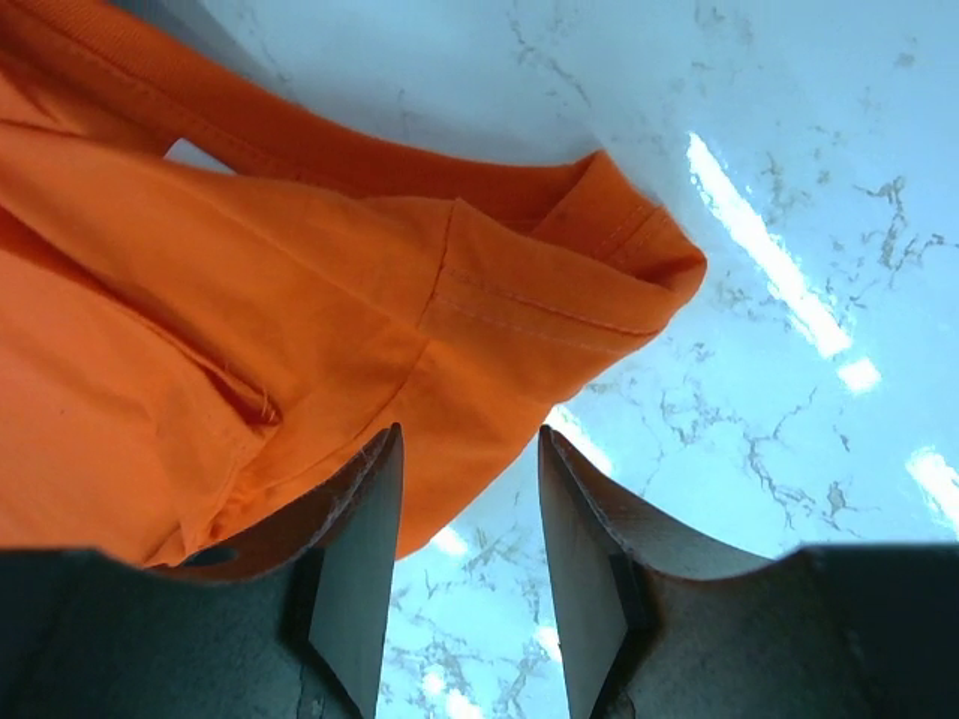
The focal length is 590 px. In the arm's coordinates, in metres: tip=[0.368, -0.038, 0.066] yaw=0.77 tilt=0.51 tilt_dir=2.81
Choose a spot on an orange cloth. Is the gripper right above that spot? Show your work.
Orange cloth: pixel (215, 333)
Spot straight below the gripper: (497, 384)
Gap right in the picture: about -0.098 m
Gap up in the picture: about 0.008 m
Picture right, in the arm's axes = (cos(yaw), sin(yaw)) = (cos(0.77), sin(0.77)) = (0.718, 0.696)
Picture up, in the arm's axes = (-sin(yaw), cos(yaw)) = (-0.696, 0.718)
Move = gap right * picture right + gap up * picture up = -0.098 * (0.718, 0.696) + 0.008 * (-0.696, 0.718) = (-0.076, -0.062) m
Goal = tip + move = (0.368, -0.038) + (-0.076, -0.062) = (0.292, -0.100) m
Length of the move = sqrt((-0.076)^2 + (-0.062)^2) = 0.098 m
Lined up (within 0.02 m)? 0.098 >= 0.02, so no
